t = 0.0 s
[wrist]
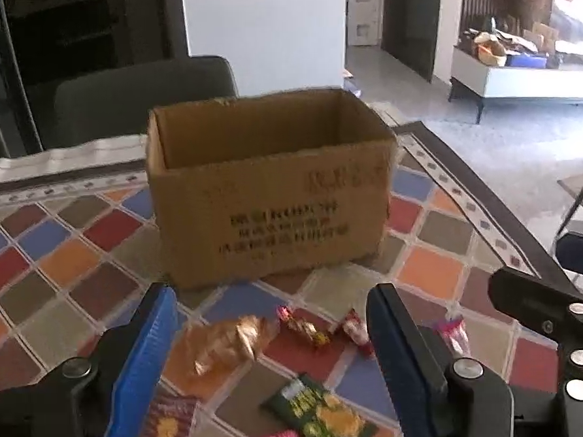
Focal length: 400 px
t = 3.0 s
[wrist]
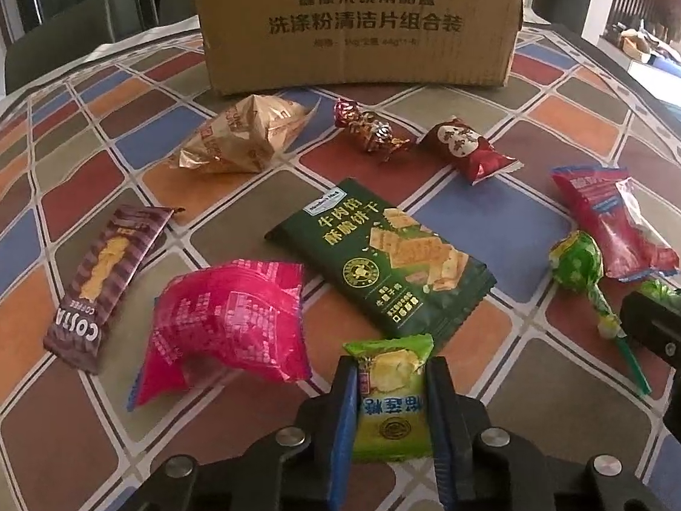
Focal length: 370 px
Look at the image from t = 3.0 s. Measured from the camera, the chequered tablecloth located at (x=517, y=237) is 171 mm away.
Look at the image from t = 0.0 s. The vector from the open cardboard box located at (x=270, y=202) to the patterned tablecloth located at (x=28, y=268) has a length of 336 mm.
